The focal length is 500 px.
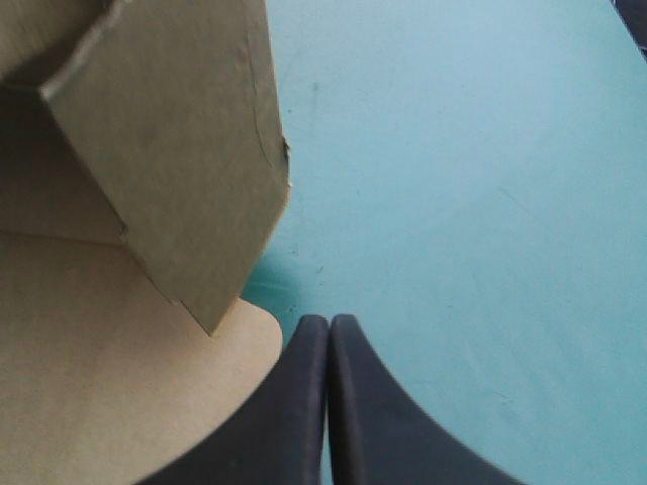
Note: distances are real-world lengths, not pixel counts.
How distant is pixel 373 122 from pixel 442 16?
172 mm

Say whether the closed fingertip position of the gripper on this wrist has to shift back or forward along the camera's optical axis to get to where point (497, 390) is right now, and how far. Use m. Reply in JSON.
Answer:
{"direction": "forward", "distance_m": 0.173}

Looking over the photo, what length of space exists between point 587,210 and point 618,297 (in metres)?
0.071

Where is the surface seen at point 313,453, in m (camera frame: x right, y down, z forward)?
(-0.001, 0.031, 0.066)

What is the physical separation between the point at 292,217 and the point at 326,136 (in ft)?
0.281

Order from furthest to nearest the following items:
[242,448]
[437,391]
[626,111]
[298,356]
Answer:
[626,111] → [437,391] → [298,356] → [242,448]

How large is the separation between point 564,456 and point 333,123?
0.284 meters

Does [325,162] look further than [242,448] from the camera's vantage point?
Yes

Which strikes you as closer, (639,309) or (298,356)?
(298,356)

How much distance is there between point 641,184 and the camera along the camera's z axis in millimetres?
392

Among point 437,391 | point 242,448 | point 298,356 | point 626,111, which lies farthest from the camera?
point 626,111

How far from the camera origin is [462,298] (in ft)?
1.080

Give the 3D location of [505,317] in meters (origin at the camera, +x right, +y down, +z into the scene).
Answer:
(0.118, 0.063, 0.322)

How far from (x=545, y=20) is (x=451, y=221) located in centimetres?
28.4

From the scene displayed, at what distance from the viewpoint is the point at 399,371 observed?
300 millimetres

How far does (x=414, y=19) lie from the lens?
0.509 meters

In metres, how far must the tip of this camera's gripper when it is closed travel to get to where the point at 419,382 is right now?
0.193

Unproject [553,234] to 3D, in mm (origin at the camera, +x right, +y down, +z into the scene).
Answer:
(166, 11, 361)

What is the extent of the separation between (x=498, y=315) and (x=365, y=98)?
0.219m

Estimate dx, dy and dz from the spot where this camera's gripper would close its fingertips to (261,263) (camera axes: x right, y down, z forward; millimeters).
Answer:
(-43, -2, 219)

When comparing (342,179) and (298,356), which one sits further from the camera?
(342,179)

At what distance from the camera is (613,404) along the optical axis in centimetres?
29.3

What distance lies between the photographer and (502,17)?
51.4 centimetres

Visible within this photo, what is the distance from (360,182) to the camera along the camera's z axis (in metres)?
0.386

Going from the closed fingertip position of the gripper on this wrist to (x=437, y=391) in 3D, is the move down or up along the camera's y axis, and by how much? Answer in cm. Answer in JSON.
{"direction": "down", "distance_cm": 6.9}

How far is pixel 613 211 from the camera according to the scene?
37.6 cm

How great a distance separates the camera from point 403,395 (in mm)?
84
